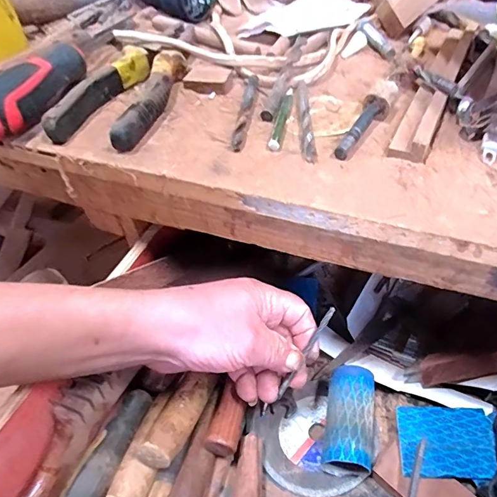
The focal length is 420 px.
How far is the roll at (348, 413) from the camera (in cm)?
34.3
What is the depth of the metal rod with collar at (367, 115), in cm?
30.3
